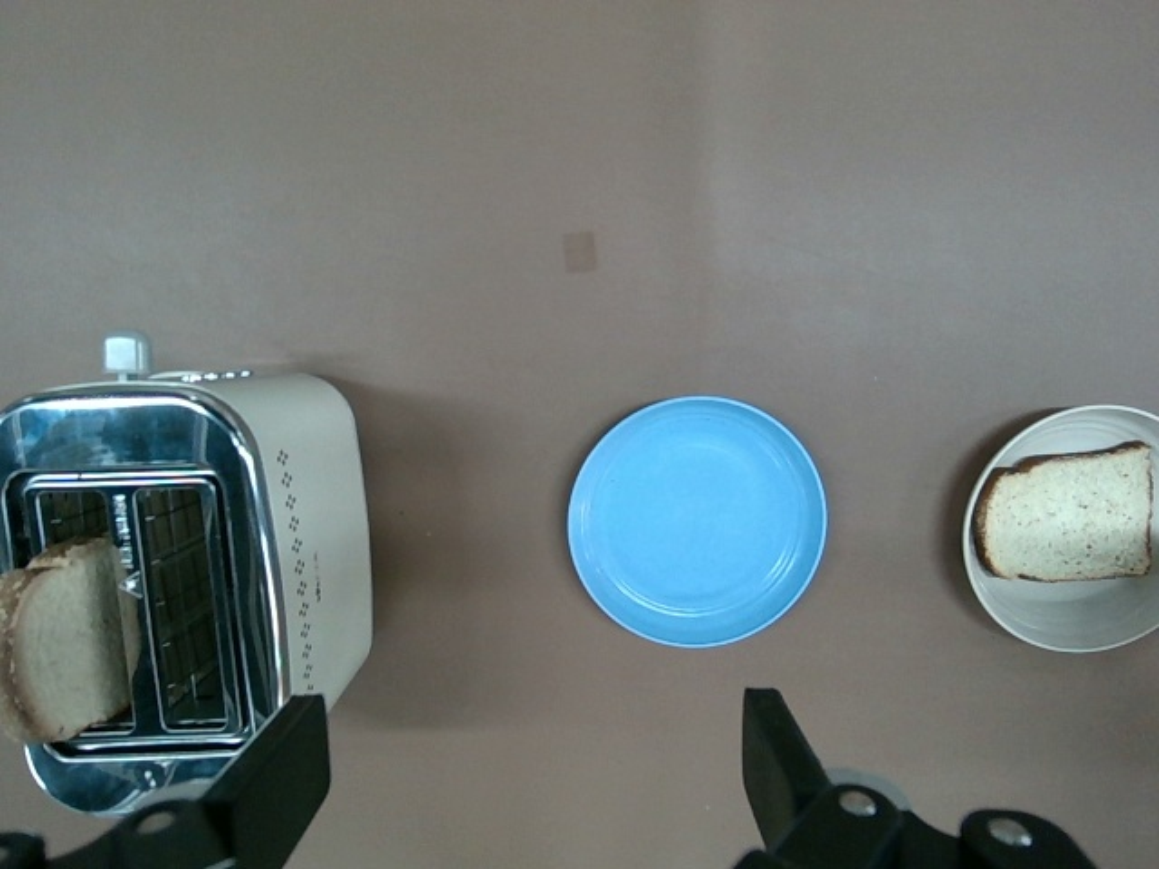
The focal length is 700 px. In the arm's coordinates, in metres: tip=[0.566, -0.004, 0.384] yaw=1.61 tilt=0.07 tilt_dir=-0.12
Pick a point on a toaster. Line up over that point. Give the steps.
Toaster: at (220, 478)
Where the gripper would land: (577, 445)
Offset right in the picture ~ -0.186 m
Offset up in the picture ~ 0.015 m, ignoring height (the point only appears below the landing spot because of the viewpoint)
Picture right, in the arm's axes = (cos(yaw), sin(yaw)) = (cos(1.61), sin(1.61)) = (-0.039, 0.999)
Picture up, in the arm's axes = (-sin(yaw), cos(yaw)) = (-0.999, -0.039)
Move = offset right * picture right + offset up * picture up = -0.186 * (-0.039, 0.999) + 0.015 * (-0.999, -0.039) = (-0.008, -0.186) m
Goal = tip + move = (0.566, -0.004) + (-0.008, -0.186) = (0.558, -0.190) m
Distance to move = sqrt((-0.008)**2 + (-0.186)**2) = 0.186 m
Lined up before moving (within 0.02 m)? 0.186 >= 0.02, so no
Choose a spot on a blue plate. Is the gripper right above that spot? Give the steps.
Blue plate: at (698, 515)
Where the gripper would land: (577, 445)
Offset right in the picture ~ 0.093 m
Offset up in the picture ~ -0.057 m
Picture right, in the arm's axes = (cos(yaw), sin(yaw)) = (cos(1.61), sin(1.61)) = (-0.039, 0.999)
Picture up, in the arm's axes = (-sin(yaw), cos(yaw)) = (-0.999, -0.039)
Move = offset right * picture right + offset up * picture up = 0.093 * (-0.039, 0.999) + (-0.057) * (-0.999, -0.039) = (0.053, 0.095) m
Goal = tip + move = (0.566, -0.004) + (0.053, 0.095) = (0.619, 0.091) m
Distance to move = sqrt(0.053**2 + 0.095**2) = 0.109 m
Lined up (within 0.02 m)? 0.109 >= 0.02, so no
